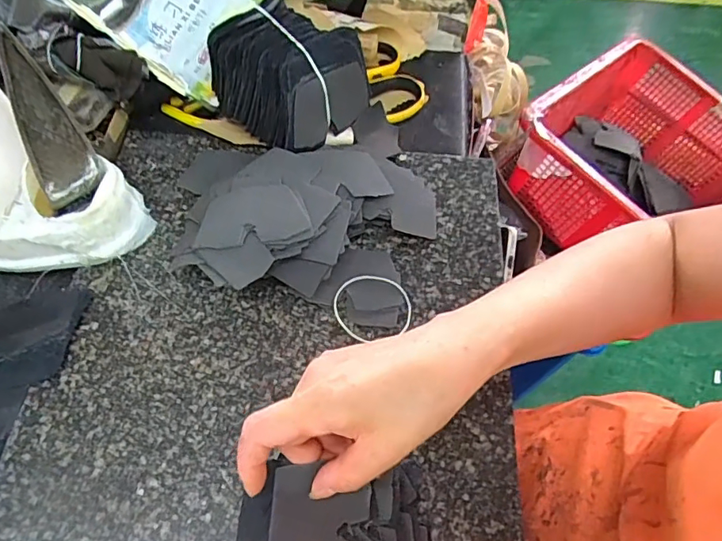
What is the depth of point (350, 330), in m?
0.387
